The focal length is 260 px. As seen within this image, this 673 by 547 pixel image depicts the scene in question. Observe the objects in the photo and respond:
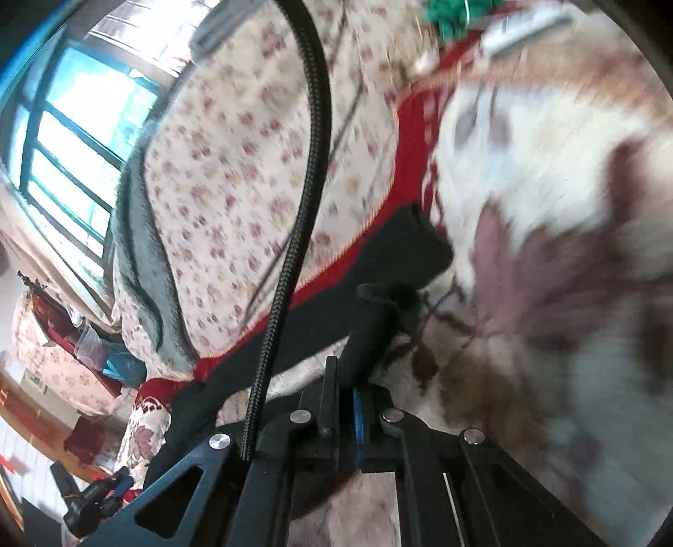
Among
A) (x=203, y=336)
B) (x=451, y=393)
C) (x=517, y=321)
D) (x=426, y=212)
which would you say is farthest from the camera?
(x=203, y=336)

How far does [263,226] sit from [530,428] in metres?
0.456

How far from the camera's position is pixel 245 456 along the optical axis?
60mm

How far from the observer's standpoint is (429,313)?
194 mm

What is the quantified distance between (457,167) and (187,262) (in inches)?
23.85

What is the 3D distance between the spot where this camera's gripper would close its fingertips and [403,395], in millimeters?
58

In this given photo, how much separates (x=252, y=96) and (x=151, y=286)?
584mm

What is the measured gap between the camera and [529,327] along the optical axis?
89 mm

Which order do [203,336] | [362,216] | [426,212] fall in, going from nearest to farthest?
[426,212], [362,216], [203,336]

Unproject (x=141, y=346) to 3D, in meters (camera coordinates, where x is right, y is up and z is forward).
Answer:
(-0.818, -0.198, 0.838)

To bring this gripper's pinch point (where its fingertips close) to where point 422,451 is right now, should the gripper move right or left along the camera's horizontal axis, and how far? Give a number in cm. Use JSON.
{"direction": "right", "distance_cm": 2.2}

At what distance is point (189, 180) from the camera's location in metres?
0.459

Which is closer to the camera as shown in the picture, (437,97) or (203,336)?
(437,97)

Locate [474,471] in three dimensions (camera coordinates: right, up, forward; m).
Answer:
(0.035, -0.044, 0.049)

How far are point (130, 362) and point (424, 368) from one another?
148.0 cm

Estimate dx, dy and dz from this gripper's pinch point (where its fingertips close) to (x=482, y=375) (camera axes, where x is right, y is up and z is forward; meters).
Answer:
(0.083, -0.009, 0.001)

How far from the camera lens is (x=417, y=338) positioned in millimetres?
183

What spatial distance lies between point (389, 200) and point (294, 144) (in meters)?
0.200

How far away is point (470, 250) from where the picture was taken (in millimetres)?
159

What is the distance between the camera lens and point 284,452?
62 millimetres

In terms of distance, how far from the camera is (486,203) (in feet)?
0.406

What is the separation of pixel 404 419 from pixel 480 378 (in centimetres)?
8.4

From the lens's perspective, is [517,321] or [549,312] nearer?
[549,312]

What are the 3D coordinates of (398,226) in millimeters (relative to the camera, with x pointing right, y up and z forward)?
(62, 75, 258)

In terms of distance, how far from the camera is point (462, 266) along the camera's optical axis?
0.184 meters

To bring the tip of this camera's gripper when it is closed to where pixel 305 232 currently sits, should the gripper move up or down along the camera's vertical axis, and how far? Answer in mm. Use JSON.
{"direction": "up", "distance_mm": 53}
